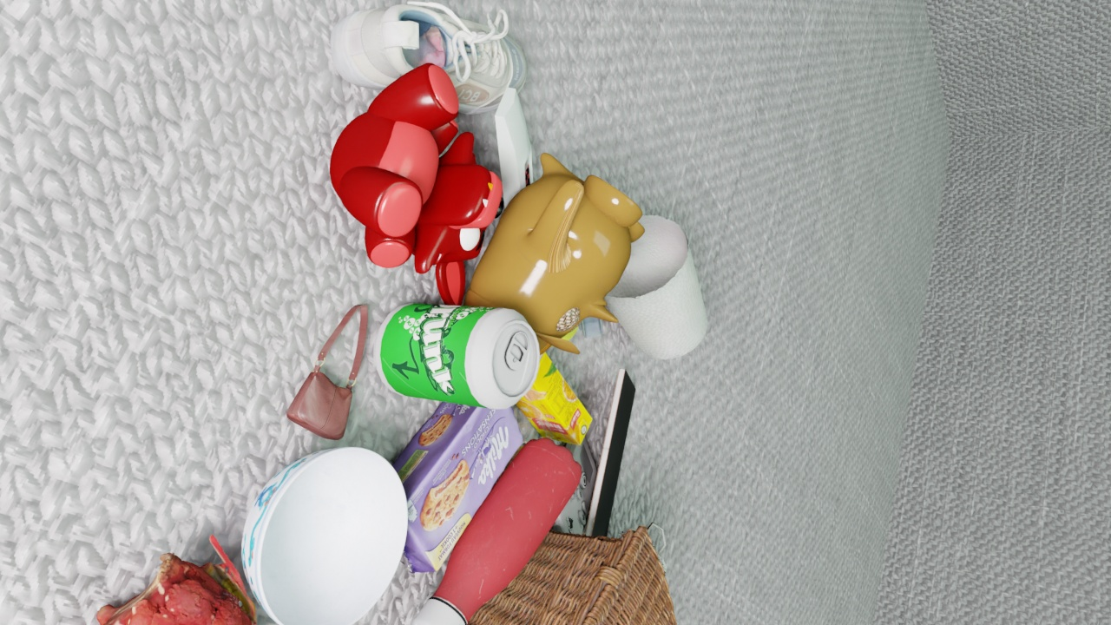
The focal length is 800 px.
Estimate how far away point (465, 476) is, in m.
0.753
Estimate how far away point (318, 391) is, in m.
0.672
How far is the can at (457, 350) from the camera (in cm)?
71.7
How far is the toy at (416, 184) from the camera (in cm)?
71.0
